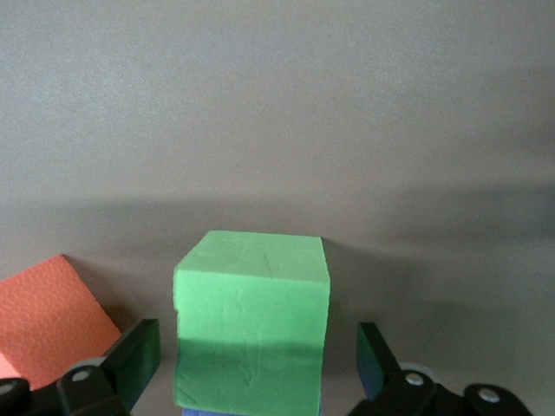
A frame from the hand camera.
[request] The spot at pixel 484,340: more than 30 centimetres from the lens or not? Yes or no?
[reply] No
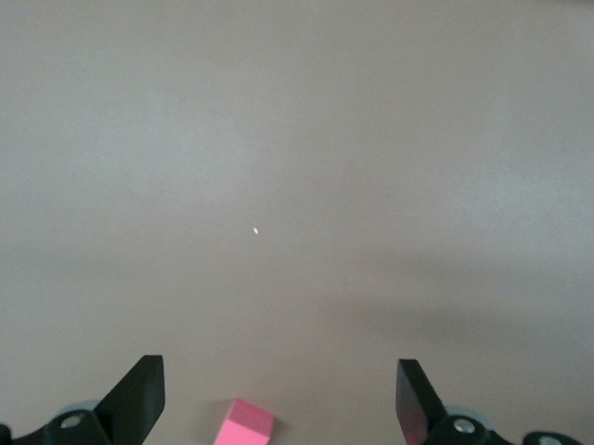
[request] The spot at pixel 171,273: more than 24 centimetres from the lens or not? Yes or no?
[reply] Yes
